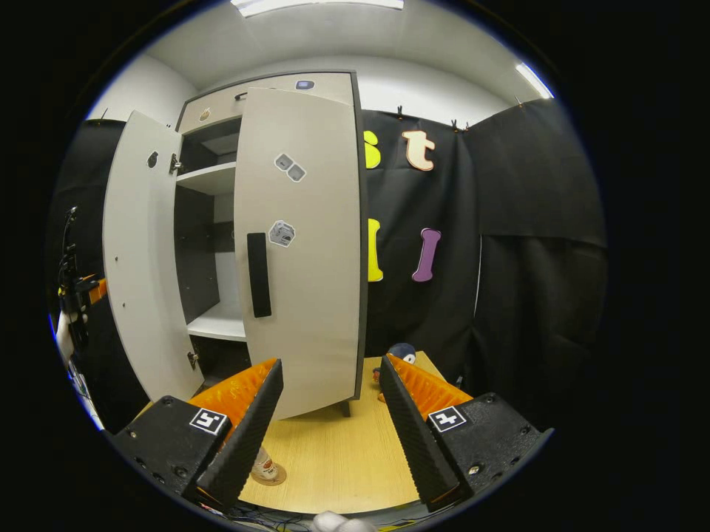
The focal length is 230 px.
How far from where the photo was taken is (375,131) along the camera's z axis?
0.925m

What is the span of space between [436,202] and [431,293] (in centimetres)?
52.5

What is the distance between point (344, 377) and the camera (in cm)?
49.3

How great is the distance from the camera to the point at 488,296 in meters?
1.037

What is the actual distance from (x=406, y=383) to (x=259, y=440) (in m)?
0.089

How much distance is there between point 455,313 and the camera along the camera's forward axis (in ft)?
3.691

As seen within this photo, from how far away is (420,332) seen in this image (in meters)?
1.131

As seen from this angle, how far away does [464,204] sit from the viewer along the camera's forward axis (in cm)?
104.3

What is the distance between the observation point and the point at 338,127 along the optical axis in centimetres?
39.9

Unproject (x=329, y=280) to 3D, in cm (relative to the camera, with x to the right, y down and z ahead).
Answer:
(-5.1, 3.3, 44.9)

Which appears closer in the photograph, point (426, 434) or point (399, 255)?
point (426, 434)

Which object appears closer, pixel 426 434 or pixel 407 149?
pixel 426 434

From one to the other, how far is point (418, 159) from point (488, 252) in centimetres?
64.7

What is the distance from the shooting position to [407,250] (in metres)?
1.045

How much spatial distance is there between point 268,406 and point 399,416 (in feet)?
0.241

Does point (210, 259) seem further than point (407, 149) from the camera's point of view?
No

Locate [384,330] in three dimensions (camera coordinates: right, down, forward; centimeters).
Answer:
(15.7, 37.1, 110.2)
